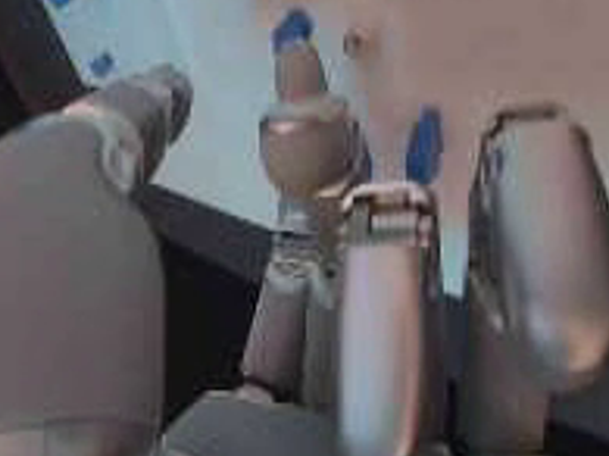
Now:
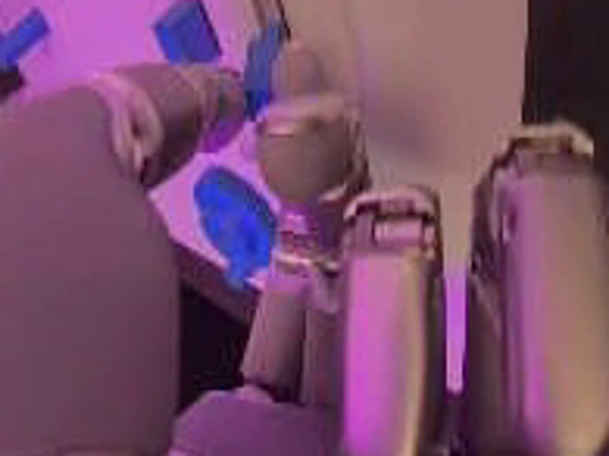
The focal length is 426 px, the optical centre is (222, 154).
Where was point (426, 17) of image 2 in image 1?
out of view
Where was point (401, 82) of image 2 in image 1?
out of view
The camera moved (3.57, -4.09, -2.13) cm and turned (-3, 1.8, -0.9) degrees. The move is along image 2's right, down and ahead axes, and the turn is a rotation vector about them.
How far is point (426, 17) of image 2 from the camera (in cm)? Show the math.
Match in image 1: out of view, so can't triangulate
Depth ≈ 10.8 cm
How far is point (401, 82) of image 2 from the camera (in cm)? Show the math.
Match in image 1: out of view, so can't triangulate
Depth ≈ 12.5 cm
